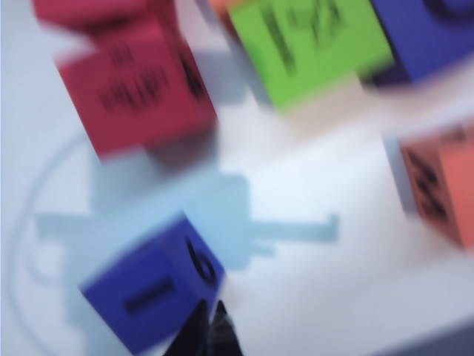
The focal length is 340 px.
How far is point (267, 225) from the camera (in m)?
0.208
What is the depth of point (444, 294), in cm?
20.8
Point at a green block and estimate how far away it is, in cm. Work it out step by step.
Pixel: (304, 44)
Edges: (252, 59), (374, 12)
Apparent size = sqrt((374 - 252)^2 + (59 - 12)^2) = 131 px
True size: about 5.0 cm
Distance from the camera = focal length * true size / apparent size = 340 * 5.0 / 131 = 13.0 cm
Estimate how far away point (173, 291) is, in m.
0.168
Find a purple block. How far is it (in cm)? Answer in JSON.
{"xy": [145, 296], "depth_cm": 17.0}
